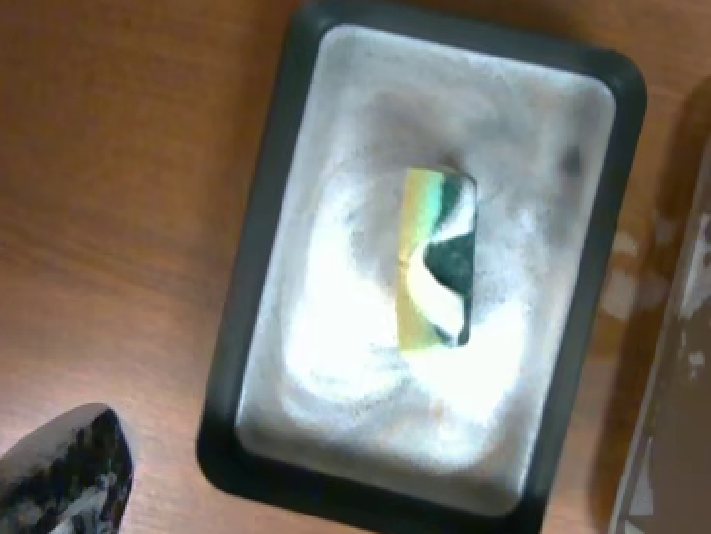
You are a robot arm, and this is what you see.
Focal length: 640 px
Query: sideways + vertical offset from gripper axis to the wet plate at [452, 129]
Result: right by 0.5 cm; down by 4.1 cm
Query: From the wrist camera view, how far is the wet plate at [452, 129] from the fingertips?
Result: 27.6 cm
